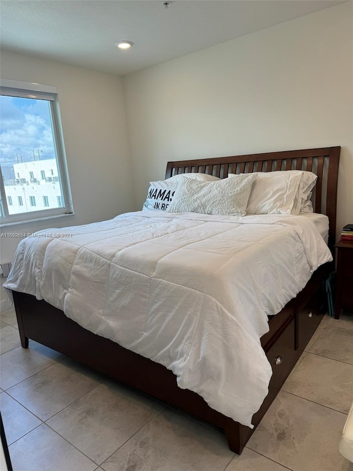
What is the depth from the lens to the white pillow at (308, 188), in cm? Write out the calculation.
Edges: (309, 171), (304, 213)
Physical span parallel to the image plane ≈ 34.4 cm
Span in the image = √((309 − 304)² + (213 − 171)²) = 42 px
Focal length ≈ 320 px
Depth = focal length × physical span / span in the image = 320 × 34.4 / 42 = 262.1 cm
